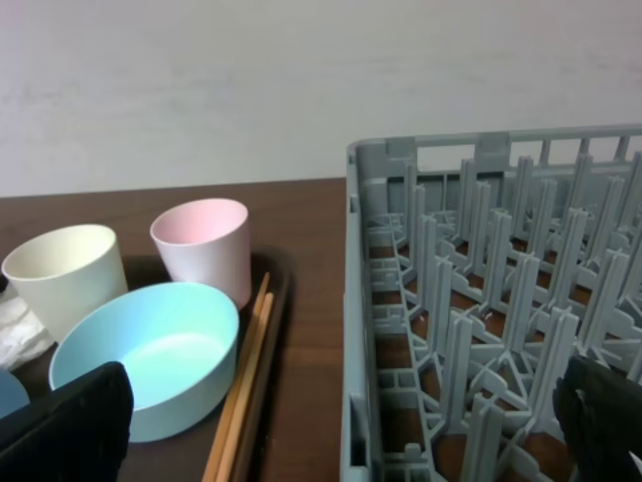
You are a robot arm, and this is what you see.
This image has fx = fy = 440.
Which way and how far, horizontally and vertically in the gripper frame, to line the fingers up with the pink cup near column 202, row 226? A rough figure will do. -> Left 0.12 m and down 0.07 m.
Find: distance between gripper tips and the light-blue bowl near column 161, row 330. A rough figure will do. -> 0.28 m.
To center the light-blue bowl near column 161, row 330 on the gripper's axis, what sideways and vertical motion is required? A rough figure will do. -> Left 0.14 m and down 0.13 m.
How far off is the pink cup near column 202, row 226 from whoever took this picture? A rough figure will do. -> 0.38 m.
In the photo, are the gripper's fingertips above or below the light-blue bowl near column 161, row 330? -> Below.
